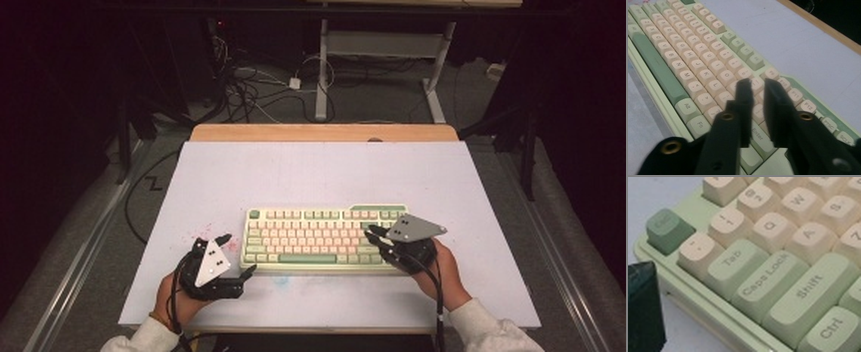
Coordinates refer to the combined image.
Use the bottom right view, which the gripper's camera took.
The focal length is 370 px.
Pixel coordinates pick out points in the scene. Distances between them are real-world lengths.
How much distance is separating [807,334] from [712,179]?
101mm

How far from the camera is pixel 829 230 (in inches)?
6.10

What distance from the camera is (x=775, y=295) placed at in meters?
0.144

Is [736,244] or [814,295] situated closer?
[814,295]

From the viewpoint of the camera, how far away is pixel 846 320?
0.405 ft

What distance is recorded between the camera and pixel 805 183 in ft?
0.601

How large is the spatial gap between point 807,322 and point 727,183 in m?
0.092

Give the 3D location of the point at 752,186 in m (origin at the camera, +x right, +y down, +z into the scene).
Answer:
(0.005, -0.037, 0.184)

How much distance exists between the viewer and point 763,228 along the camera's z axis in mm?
167

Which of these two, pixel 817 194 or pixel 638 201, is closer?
pixel 817 194

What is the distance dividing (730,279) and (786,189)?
0.056 m

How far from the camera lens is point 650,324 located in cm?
9.8

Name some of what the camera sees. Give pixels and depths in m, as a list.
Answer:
- keyboard (821,215): 0.162 m

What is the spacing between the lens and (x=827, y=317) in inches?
5.05

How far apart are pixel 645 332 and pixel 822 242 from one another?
8.5cm

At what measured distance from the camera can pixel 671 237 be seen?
0.596ft

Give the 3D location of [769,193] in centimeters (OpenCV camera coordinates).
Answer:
(1.3, -3.3, 17.9)

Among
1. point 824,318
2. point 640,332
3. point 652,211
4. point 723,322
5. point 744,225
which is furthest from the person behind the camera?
point 652,211
